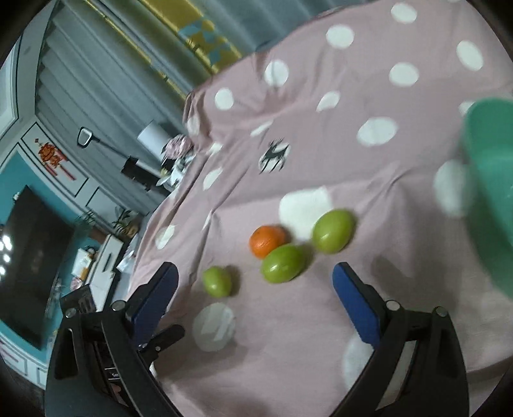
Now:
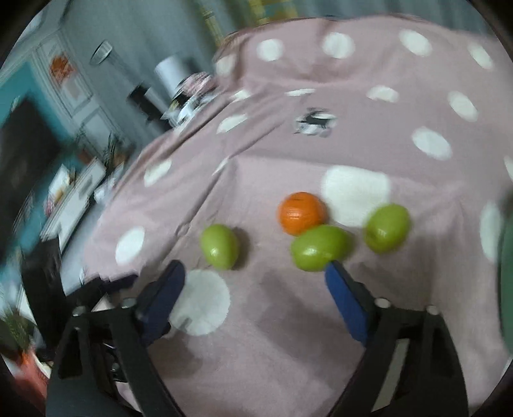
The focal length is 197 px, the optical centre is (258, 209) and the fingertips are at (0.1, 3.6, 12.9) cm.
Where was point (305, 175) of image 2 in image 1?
[266, 210]
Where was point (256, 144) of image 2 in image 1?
[231, 193]
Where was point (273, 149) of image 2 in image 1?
[243, 195]
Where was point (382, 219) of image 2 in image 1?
[323, 227]
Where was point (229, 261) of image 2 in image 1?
[224, 290]
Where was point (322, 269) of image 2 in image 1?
[286, 279]
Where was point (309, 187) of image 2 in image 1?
[271, 218]
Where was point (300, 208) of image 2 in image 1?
[261, 238]
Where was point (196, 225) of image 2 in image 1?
[201, 272]
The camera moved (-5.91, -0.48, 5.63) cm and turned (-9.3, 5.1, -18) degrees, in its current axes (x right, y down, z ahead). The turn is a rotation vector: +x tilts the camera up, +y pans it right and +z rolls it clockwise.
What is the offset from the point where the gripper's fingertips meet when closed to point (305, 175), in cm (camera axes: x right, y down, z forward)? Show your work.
Same point in image 1: (266, 210)
Lens distortion: small
With the camera's turn undone = (266, 210) rotated by (9.3, -5.1, 18) degrees = (253, 178)
Shift in x = 253 - 305 = -52 px
Pixels from centre = 253 - 258 = -5 px
Depth = (focal length × move right - pixels from centre × move ahead) / shift = (197 × (-5.91) - (-5) × 5.63) / (-52) = (-1164.27 - (-28.15)) / (-52) = -1136.12 / (-52) = 21.8 cm
Right of the camera ≈ 5.4 cm
Down from the camera ≈ -3.8 cm
From the fingertips = (right, down, depth) - fingertips = (5.4, -3.8, 21.8) - (0.1, 3.6, 12.9) = (5.3, -7.4, 8.9) cm
Would the fingertips close on that exact spot? no
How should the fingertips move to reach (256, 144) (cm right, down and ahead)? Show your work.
Same point in image 1: (231, 193)
Lens distortion: small
With the camera's turn undone = (231, 193) rotated by (9.3, -5.1, 18) degrees = (224, 149)
Shift in x = 224 - 256 = -32 px
Pixels from centre = 224 - 258 = -34 px
Depth = (focal length × move right - pixels from centre × move ahead) / shift = (197 × (-5.91) - (-34) × 5.63) / (-32) = (-1164.27 - (-191.42)) / (-32) = -972.85 / (-32) = 30.4 cm
Right of the camera ≈ -0.3 cm
Down from the camera ≈ -10.4 cm
From the fingertips = (right, down, depth) - fingertips = (-0.3, -10.4, 30.4) - (0.1, 3.6, 12.9) = (-0.4, -14.0, 17.5) cm
Would the fingertips close on that exact spot? no
